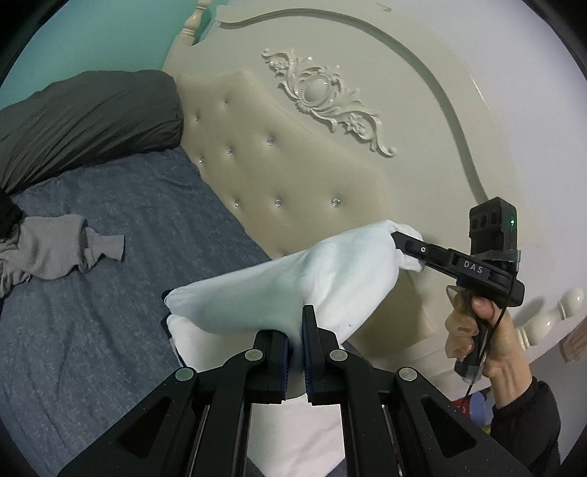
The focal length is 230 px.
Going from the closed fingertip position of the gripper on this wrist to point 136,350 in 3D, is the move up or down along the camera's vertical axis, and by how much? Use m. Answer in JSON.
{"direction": "down", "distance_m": 0.138}

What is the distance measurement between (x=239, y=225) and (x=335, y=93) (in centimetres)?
37.9

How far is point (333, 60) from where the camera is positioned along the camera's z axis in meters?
0.309

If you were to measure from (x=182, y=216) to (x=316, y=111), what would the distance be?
1.257 ft

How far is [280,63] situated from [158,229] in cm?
45.5

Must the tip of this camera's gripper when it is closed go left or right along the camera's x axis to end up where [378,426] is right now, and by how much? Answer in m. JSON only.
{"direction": "right", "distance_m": 0.023}

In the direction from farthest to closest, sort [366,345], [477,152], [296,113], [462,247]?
[366,345]
[296,113]
[462,247]
[477,152]

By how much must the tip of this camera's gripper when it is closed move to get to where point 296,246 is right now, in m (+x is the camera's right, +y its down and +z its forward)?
(0.010, -0.049, 0.365)

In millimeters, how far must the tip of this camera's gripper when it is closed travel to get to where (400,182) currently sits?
315

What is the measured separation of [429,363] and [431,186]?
1.274 feet

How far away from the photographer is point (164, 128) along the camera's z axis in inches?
20.04

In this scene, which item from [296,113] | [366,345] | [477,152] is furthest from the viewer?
[366,345]

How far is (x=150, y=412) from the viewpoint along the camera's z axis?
0.152 feet

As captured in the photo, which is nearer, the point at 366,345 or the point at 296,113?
the point at 296,113

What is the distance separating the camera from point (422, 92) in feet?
0.834

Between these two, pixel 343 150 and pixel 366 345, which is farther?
pixel 366 345

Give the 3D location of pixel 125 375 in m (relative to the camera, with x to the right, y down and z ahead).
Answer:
(-0.286, 0.210, 0.277)

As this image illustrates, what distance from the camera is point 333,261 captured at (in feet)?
0.542

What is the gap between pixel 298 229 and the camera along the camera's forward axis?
18.75 inches

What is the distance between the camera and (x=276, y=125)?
1.366 ft

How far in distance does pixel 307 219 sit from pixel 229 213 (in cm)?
22.9

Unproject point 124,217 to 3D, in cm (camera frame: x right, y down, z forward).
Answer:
(-39.4, -8.4, 43.3)

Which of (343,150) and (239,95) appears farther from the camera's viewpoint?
(239,95)

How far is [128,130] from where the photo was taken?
1.418 ft

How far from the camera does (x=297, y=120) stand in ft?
1.303

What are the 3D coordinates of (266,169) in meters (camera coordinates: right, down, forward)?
(-0.056, -0.178, 0.470)

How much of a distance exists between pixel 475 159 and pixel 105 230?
0.712 meters
